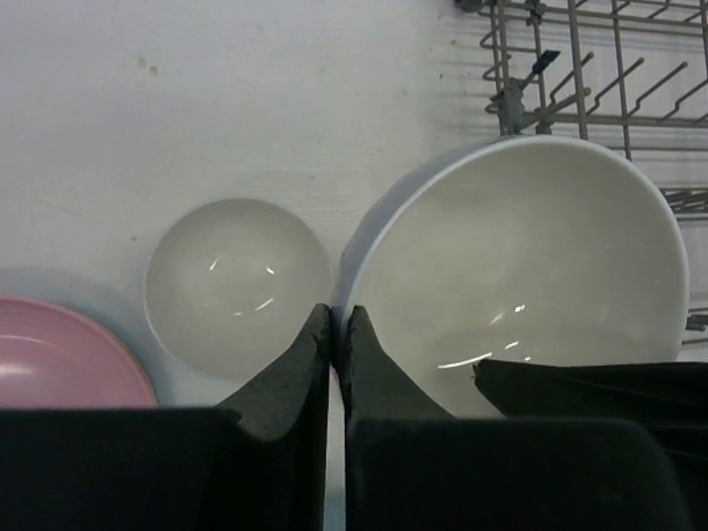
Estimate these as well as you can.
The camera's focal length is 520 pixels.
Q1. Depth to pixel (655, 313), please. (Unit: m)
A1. approx. 0.164 m

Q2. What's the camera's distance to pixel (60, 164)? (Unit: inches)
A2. approx. 15.0 in

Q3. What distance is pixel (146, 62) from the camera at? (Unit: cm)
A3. approx. 39.8 cm

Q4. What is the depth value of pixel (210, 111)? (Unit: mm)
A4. approx. 409 mm

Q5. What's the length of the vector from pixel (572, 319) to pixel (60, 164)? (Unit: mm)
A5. approx. 367 mm

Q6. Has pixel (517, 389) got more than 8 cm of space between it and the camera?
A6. yes

